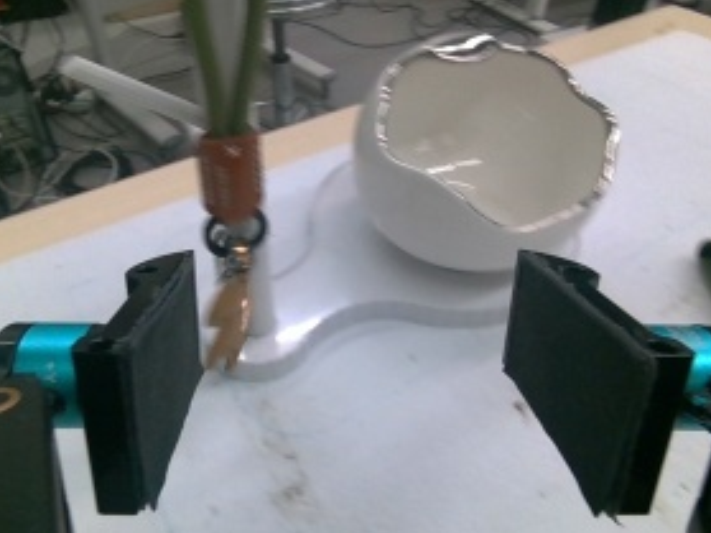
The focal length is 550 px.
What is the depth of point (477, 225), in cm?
26.5
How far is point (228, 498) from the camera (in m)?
0.24
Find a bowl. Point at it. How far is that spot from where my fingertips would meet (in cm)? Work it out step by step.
Where the fingertips would meet: at (356, 316), depth ≈ 11.2 cm
Bowl: at (488, 138), depth ≈ 33.9 cm
Forward = object depth - fingertip depth = 33.9 - 11.2 = 22.7 cm
Right of the fingertips ≈ 10.3 cm
Down from the fingertips ≈ -9.6 cm
Straight-line distance = √(forward² + right² + down²) = √(22.7² + 10.3² + (-9.6)²) = 26.7 cm
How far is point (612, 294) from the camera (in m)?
0.33
